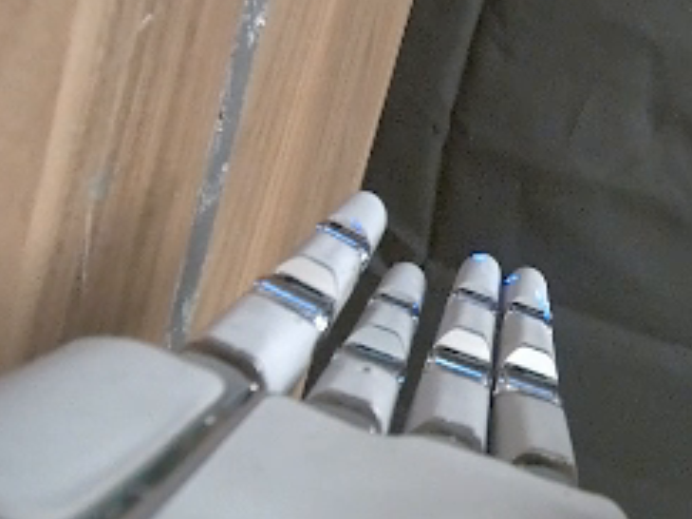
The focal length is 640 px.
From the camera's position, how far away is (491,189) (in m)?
0.48

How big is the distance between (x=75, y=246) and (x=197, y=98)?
6.1 centimetres

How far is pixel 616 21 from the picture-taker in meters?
0.45

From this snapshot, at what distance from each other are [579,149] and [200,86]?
1.052 feet

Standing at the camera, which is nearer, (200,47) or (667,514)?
(200,47)

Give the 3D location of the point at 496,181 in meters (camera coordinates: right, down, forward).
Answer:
(0.116, -0.056, 0.482)

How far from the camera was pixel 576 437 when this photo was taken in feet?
1.62

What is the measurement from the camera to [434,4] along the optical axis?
0.48 meters

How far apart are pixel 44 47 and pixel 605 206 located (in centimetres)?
39.5

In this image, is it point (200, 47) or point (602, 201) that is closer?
point (200, 47)

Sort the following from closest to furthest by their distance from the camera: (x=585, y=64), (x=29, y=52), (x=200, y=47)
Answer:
(x=29, y=52) < (x=200, y=47) < (x=585, y=64)

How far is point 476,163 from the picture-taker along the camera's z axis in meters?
0.48

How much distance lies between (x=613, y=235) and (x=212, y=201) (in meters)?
0.32

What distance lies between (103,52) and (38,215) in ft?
0.13

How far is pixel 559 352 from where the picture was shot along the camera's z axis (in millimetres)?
486

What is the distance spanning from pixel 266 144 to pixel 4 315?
14.1 centimetres

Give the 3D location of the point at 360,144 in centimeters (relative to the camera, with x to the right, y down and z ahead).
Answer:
(1.4, -7.2, 45.5)

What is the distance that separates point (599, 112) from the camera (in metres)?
0.46

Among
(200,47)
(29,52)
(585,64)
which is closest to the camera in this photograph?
(29,52)

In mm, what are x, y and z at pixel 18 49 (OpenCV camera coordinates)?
(-61, -38, 156)

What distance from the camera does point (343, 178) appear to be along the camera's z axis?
443 mm

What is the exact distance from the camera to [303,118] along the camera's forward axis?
33.3 cm

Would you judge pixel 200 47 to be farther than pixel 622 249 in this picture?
No
